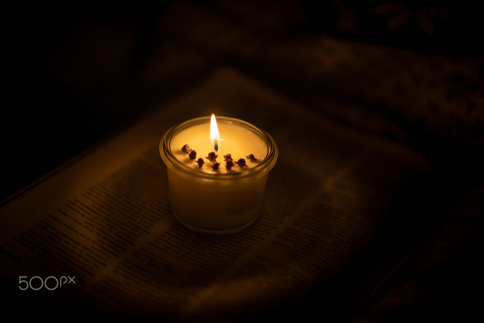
[INFO] the candle flame observed depth (centimetres): 27.5
[INFO] Euclidean distance the glass jar rim at 215,175 to the candle flame at 214,132 (centimetres): 4.0
[INFO] the glass jar rim maximum length (centimetres): 7.8
[INFO] real length of the candle flame (centimetres): 2.6
